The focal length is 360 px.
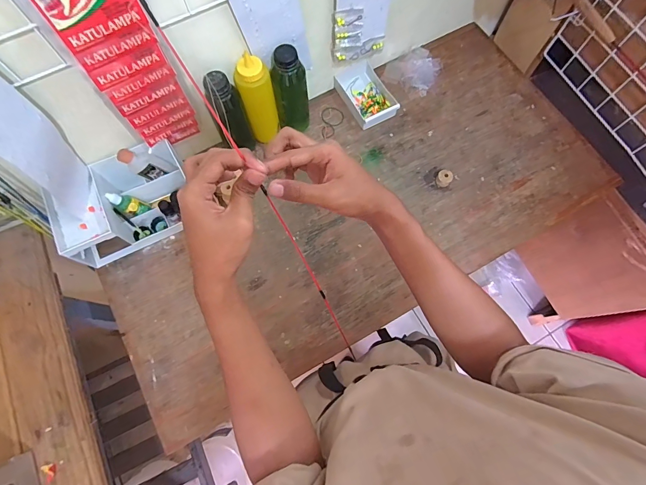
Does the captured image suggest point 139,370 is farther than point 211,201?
Yes

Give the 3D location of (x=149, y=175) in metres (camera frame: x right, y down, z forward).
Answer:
(-0.320, -0.123, 0.655)

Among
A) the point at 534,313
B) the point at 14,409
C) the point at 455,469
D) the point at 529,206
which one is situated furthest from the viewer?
the point at 534,313

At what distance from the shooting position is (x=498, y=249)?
67.6 centimetres

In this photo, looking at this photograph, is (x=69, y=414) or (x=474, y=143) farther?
(x=474, y=143)

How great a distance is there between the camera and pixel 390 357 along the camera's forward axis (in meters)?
0.522

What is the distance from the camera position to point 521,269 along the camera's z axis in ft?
4.380

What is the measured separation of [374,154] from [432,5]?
32.4 cm

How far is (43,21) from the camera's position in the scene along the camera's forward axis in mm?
397

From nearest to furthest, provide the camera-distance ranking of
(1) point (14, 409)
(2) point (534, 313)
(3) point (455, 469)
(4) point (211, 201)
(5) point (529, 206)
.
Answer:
(3) point (455, 469) < (4) point (211, 201) < (1) point (14, 409) < (5) point (529, 206) < (2) point (534, 313)

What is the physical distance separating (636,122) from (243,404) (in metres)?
0.860

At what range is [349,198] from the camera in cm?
34.9

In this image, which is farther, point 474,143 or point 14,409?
point 474,143

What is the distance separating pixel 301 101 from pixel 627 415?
2.114 ft

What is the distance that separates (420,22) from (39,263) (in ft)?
2.825

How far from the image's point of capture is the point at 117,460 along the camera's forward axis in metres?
1.193

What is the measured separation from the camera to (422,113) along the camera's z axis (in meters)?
0.768

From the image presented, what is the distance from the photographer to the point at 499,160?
0.733 metres

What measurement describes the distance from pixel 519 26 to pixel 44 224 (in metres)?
1.059

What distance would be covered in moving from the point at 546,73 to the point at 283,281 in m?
0.762

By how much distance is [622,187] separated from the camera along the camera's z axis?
30.44 inches

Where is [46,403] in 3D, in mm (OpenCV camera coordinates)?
(-408, 237, 524)

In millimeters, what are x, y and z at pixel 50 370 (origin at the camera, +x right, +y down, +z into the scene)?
(-414, 195, 541)
